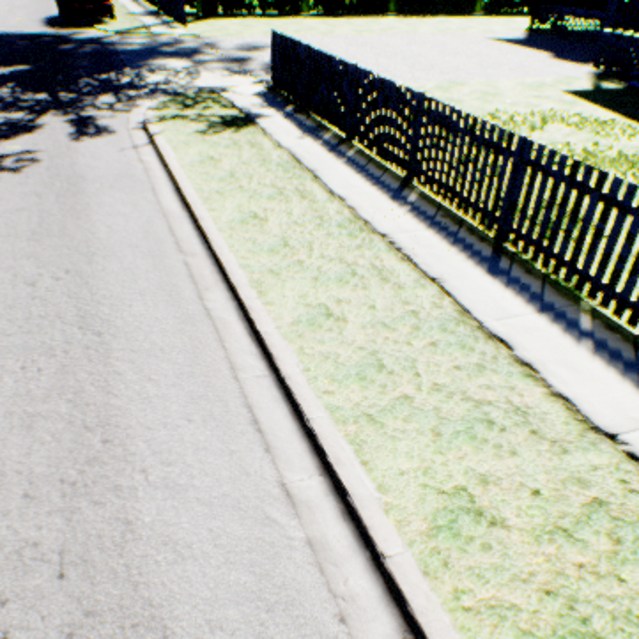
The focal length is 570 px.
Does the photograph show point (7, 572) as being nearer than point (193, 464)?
Yes

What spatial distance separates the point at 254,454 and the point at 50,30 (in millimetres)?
25191

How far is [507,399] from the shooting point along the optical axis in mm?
4644

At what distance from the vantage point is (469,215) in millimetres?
8492

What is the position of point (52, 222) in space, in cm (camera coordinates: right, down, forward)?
(-356, -123, 776)

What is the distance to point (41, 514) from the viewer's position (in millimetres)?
3567

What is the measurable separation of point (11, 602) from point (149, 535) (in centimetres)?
84

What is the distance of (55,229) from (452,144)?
5.46 metres

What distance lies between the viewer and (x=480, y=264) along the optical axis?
6.86 m

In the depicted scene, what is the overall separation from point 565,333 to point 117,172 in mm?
7393

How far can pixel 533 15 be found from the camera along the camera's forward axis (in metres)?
28.3

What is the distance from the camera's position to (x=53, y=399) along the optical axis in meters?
4.60

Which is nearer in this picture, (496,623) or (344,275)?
(496,623)

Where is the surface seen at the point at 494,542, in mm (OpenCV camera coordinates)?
(1096, 1405, 3383)

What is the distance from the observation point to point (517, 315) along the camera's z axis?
5848 millimetres

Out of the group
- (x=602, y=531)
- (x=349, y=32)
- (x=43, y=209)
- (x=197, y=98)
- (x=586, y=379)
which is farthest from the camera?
(x=349, y=32)

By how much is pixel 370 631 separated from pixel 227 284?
4297 millimetres

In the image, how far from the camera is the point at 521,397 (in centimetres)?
467

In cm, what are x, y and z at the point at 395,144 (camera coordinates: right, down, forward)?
(125, -278, 988)

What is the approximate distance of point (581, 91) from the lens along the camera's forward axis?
16818mm

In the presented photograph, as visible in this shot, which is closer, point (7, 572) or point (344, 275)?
point (7, 572)

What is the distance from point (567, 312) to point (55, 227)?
633cm

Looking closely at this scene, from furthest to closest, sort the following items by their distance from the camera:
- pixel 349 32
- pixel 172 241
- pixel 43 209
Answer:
pixel 349 32 > pixel 43 209 > pixel 172 241
